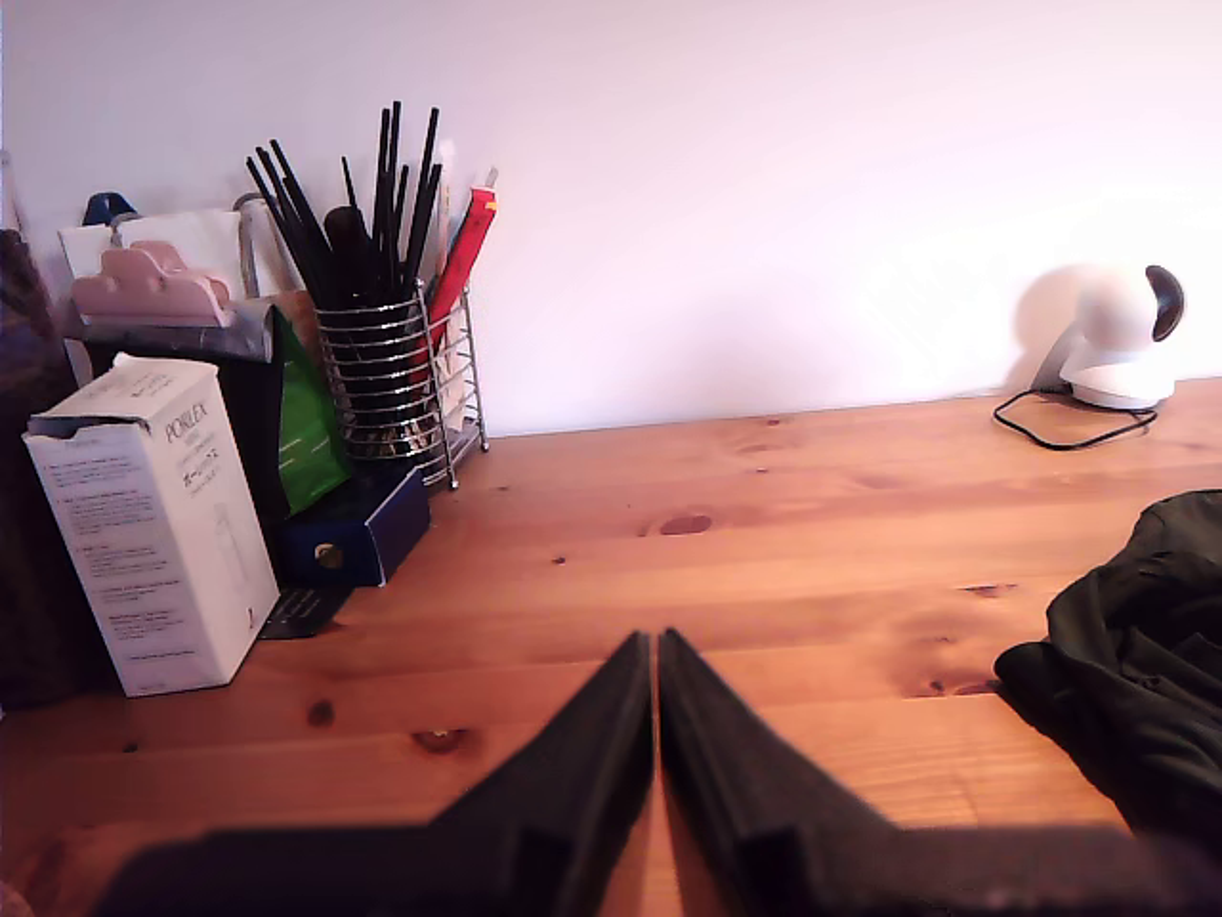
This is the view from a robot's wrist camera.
Input: Work out how long the white carton is.
Options: 361 mm | 169 mm
Output: 169 mm
Input: Could you work out the distance between the underwear at [1127, 652] and the white carton at [159, 518]?
Options: 449 mm | 759 mm
Output: 449 mm
Input: Distance of the underwear from the lens?
Options: 613 mm | 255 mm | 395 mm
Output: 395 mm
